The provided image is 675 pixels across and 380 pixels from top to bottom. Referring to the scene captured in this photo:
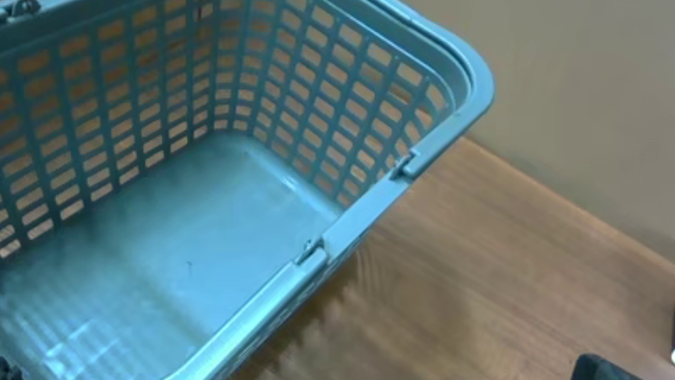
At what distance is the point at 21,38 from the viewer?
38.8cm

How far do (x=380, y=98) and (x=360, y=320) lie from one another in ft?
0.795

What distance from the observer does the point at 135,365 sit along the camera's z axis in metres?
0.492

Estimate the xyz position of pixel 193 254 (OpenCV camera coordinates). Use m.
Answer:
(-0.155, 0.069, 0.576)

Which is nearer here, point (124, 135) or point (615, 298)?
point (124, 135)

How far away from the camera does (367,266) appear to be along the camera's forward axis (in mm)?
657

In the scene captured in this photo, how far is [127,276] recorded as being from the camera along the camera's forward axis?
1.771ft

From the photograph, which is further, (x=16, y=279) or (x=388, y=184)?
(x=16, y=279)

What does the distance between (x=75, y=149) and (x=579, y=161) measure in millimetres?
657

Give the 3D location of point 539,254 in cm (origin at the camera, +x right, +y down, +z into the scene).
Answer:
(26.3, 8.4, 73.9)

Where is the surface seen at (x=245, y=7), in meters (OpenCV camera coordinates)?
(-0.097, -0.192, 0.570)

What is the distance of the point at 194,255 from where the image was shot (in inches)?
22.64

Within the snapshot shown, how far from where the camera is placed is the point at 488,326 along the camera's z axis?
64.7 centimetres

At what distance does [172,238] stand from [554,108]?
1.755 feet

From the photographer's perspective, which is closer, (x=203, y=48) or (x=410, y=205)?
(x=203, y=48)

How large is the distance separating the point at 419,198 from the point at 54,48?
486 mm

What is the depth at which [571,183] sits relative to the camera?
2.696 ft

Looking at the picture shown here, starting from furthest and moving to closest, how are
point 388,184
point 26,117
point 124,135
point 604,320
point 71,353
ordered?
point 604,320
point 124,135
point 71,353
point 26,117
point 388,184

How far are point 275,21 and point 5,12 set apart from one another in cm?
27.1

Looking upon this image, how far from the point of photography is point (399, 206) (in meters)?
0.730

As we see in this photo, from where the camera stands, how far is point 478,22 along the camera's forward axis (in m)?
0.750

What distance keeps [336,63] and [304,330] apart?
0.922 feet

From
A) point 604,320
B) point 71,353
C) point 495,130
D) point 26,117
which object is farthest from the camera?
point 495,130
